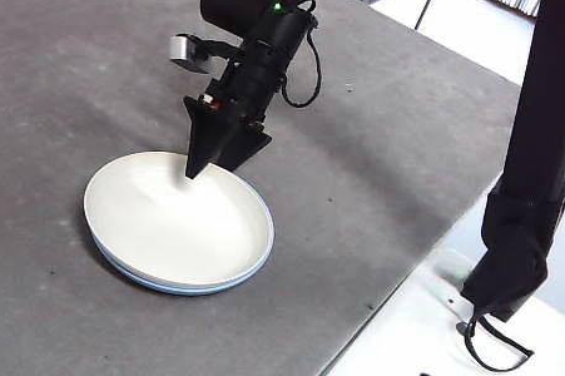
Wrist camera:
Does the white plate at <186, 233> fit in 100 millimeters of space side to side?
no
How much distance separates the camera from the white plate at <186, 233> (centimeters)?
61.8 centimeters
